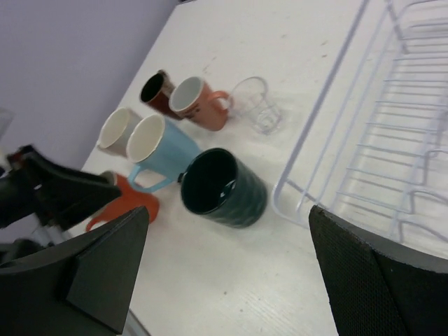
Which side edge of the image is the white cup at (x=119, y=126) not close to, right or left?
right

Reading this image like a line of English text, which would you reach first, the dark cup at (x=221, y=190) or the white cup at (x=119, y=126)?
the white cup

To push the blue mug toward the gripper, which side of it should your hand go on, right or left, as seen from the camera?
left

